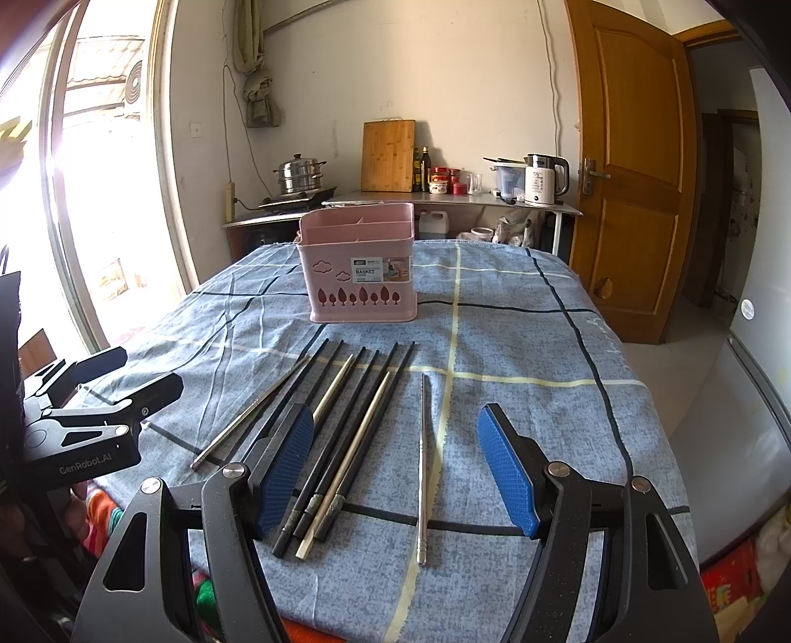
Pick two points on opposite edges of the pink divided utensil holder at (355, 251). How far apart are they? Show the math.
Real size ≈ 14.0 cm
Opposite edges: (302, 266), (411, 262)
Size in pixels = √((411 - 302)² + (266 - 262)²) = 109 px
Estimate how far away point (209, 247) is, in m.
1.425
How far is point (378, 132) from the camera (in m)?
1.489
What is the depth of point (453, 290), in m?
0.466
